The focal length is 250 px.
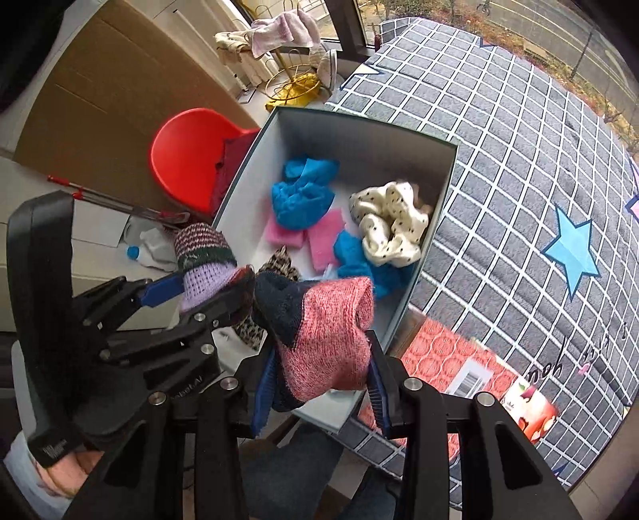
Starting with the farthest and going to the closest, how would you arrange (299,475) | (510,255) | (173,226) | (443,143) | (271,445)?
1. (173,226)
2. (271,445)
3. (299,475)
4. (510,255)
5. (443,143)

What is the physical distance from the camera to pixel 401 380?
8.0cm

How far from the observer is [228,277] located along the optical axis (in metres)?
0.162

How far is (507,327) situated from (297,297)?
276mm

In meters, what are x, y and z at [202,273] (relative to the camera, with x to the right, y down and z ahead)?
(-0.083, 0.000, 0.156)

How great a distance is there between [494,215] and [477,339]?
6.05 inches

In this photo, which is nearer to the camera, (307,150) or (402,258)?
(402,258)

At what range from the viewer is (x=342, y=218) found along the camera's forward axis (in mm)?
281

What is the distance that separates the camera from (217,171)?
659 mm

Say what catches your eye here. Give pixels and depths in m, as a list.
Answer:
- pink sock [327,340]: 0.085 m

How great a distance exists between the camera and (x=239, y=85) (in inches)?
40.18

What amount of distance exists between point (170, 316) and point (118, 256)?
42.1cm

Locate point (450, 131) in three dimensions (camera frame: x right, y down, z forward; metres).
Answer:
(0.178, -0.197, 0.267)

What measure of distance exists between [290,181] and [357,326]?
234 millimetres

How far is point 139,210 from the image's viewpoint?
2.380 feet

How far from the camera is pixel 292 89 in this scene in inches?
34.31

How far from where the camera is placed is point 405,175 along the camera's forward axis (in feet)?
0.895

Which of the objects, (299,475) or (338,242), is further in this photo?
(299,475)
